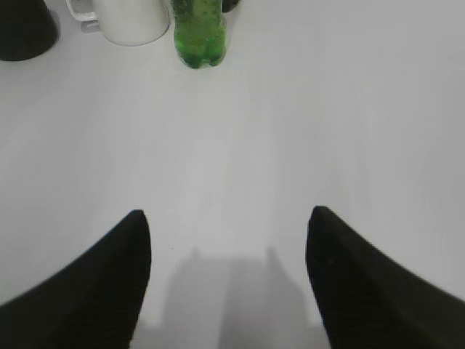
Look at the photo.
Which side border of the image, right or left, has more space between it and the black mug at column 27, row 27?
Right.
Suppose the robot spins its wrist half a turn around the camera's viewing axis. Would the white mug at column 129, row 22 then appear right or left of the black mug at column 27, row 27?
Left.
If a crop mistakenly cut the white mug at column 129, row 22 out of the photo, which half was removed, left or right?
Left.
